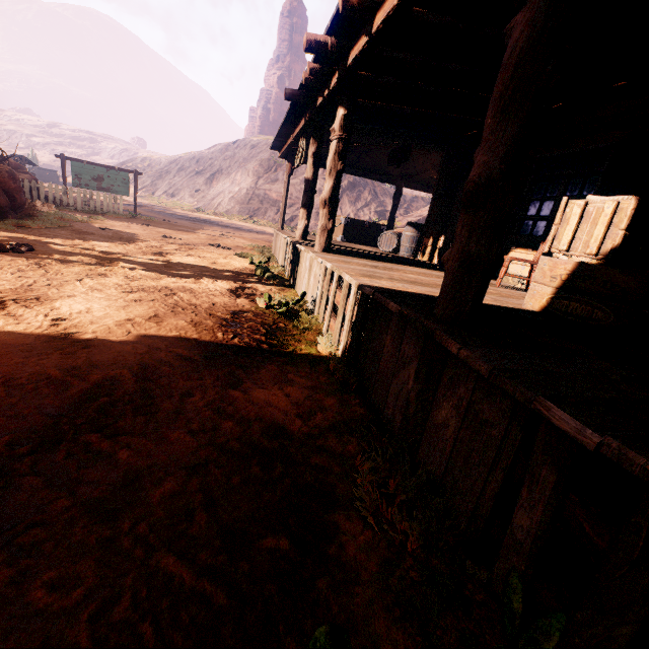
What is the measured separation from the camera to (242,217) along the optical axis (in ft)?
133

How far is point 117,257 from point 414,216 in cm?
2598

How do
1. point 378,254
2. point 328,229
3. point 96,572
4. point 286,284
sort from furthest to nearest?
point 378,254 > point 286,284 > point 328,229 > point 96,572

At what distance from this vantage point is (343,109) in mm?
5148

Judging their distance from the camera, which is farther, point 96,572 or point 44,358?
point 44,358

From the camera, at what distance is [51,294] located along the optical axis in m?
4.20

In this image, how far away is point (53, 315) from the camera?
3.54m

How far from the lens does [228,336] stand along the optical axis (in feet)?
12.7

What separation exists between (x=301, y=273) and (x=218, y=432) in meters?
4.64

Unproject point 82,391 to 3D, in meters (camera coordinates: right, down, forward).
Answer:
(-1.76, 0.49, 2.37)

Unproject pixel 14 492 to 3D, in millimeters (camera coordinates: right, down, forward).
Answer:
(-1493, 809, 1563)

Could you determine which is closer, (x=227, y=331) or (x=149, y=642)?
(x=149, y=642)

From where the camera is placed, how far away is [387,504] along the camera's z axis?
1.88 meters

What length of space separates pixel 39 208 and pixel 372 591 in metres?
15.9

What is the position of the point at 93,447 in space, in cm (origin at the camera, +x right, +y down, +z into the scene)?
(-135, 72, 190)

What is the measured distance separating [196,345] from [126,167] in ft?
242

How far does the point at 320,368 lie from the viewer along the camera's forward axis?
136 inches

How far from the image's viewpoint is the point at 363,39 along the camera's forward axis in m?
3.58

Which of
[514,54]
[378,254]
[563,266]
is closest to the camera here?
[514,54]

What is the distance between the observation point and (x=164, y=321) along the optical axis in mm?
3957

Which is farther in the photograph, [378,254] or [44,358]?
[378,254]

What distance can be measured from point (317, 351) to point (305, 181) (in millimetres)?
5405

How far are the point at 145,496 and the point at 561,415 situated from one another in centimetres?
193
